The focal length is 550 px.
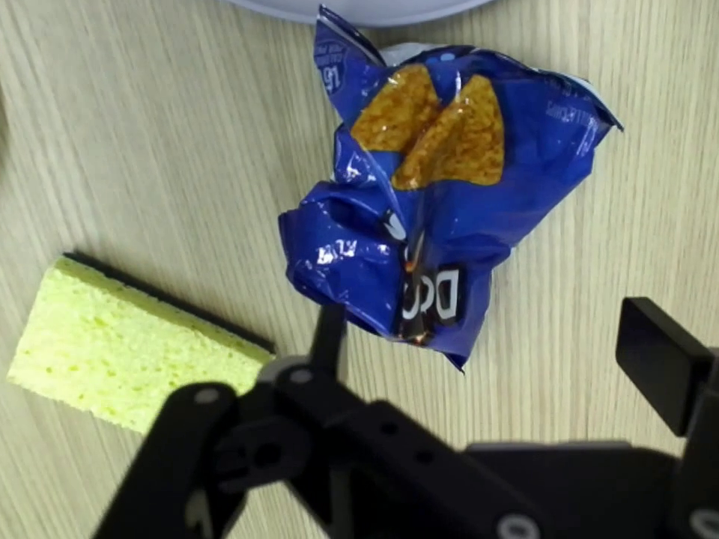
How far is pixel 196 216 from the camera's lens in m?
0.256

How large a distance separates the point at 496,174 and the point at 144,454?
150 mm

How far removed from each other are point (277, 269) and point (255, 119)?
0.071 m

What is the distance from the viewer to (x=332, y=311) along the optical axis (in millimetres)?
152

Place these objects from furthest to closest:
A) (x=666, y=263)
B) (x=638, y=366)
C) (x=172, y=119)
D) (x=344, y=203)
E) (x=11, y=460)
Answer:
(x=11, y=460) > (x=666, y=263) > (x=172, y=119) > (x=344, y=203) > (x=638, y=366)

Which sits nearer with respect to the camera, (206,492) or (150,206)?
(206,492)

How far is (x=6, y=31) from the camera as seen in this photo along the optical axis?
226 millimetres

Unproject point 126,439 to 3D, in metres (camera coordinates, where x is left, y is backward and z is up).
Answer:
(0.128, -0.308, -0.093)

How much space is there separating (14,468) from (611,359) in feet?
1.096

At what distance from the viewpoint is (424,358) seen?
0.932ft

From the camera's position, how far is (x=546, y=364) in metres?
0.284

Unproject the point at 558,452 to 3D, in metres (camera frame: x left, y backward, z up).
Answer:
(-0.034, -0.092, -0.031)

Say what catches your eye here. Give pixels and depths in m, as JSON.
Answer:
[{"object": "yellow sponge", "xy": [129, 343], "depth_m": 0.262}]

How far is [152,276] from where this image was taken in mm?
268

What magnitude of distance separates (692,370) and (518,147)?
9.9 centimetres

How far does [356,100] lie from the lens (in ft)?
0.605

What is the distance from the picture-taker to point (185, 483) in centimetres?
8.6

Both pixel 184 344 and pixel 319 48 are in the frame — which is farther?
pixel 184 344
